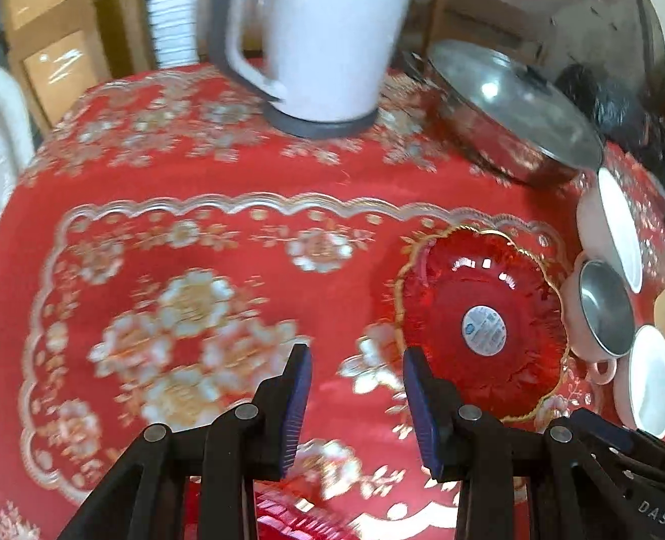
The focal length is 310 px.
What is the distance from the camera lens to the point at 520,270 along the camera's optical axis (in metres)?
0.239

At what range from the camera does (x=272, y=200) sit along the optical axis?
10.48 inches

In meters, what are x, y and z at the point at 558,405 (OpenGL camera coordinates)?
(0.200, -0.120, -0.205)

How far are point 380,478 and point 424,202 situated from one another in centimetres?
24.1

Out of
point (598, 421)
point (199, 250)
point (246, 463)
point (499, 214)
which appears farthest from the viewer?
point (499, 214)

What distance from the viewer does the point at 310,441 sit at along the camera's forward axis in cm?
18.4

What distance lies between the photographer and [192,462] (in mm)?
64

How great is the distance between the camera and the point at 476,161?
12.81 inches

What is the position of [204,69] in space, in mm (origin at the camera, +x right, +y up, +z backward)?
(-198, 301, -370)

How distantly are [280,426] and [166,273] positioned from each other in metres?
0.196

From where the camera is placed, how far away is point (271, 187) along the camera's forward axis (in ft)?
0.893

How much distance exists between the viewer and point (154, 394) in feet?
0.602

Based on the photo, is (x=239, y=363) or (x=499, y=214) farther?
(x=499, y=214)

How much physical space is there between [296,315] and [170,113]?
30.4cm

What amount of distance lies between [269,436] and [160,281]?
0.641ft

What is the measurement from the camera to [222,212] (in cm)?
25.6

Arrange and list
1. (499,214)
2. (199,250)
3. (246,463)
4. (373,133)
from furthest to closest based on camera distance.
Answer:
(373,133)
(499,214)
(199,250)
(246,463)

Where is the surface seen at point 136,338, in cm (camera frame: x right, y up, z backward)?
(-15.0, -5.0, -19.9)

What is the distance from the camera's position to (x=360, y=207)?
272mm

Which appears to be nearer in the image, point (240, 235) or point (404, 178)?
point (240, 235)

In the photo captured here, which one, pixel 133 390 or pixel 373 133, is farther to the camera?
pixel 373 133

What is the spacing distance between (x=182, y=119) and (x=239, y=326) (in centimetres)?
26.6

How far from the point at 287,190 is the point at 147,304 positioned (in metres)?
0.154
